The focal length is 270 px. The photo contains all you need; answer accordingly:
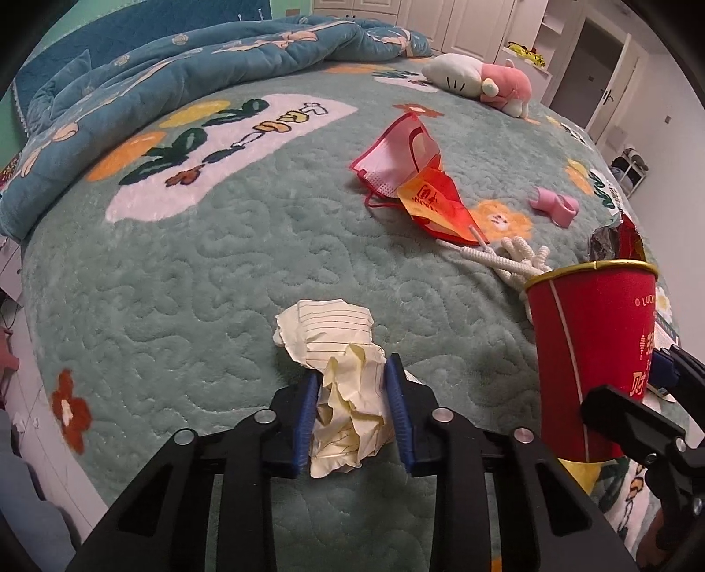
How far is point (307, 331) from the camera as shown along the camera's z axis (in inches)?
4.59

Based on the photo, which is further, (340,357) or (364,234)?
(364,234)

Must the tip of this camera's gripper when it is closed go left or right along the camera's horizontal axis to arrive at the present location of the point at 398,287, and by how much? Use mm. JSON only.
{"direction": "right", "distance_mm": 29}

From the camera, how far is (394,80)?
470 mm

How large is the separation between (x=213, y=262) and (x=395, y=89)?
51.5 centimetres

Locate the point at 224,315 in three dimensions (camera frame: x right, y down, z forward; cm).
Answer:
(-7.0, 0.7, 13.9)

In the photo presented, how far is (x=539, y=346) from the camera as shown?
9.7 centimetres

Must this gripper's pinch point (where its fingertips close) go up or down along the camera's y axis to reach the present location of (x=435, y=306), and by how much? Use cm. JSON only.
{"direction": "up", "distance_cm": 3.3}

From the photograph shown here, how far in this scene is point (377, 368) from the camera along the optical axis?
11.1 centimetres

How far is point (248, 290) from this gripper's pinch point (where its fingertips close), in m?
0.074

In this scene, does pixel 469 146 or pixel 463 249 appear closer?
pixel 463 249

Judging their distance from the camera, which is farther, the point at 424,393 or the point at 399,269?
the point at 399,269

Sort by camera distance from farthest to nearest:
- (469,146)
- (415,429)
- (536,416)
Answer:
(469,146) > (536,416) > (415,429)

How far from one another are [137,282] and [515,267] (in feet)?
0.825

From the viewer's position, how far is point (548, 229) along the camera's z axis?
0.223 m

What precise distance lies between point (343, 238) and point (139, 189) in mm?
229

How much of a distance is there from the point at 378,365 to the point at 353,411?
0.073 feet

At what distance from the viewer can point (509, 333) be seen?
0.520 ft

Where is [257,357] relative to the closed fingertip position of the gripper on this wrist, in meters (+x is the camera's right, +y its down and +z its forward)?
(-0.047, -0.006, 0.000)

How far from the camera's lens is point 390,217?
0.633 ft

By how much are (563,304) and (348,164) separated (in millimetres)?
215

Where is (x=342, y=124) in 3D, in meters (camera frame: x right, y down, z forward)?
(-0.012, -0.221, 0.285)

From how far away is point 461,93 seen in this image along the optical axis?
0.465 metres

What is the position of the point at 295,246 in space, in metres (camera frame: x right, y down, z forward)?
(-0.035, -0.036, 0.168)

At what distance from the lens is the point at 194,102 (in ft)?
1.045

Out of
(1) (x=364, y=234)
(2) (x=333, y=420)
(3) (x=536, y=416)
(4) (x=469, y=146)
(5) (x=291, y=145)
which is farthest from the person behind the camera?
(4) (x=469, y=146)

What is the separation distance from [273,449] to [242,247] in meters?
0.133
